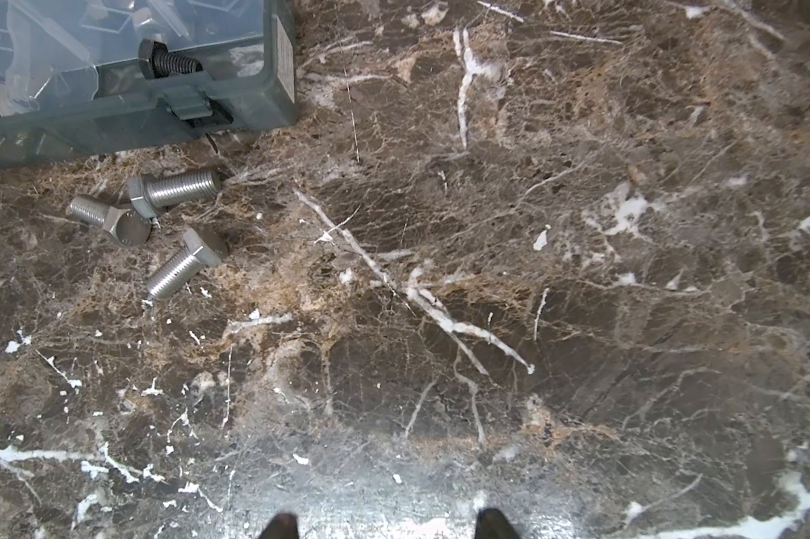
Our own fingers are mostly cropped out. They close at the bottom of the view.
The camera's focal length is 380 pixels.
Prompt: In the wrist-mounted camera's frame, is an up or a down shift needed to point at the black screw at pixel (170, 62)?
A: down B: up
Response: B: up

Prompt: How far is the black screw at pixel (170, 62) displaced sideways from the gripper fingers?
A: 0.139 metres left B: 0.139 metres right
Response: A: 0.139 metres left

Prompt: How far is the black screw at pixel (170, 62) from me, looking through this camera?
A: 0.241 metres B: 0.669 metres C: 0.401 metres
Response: A: 0.241 metres

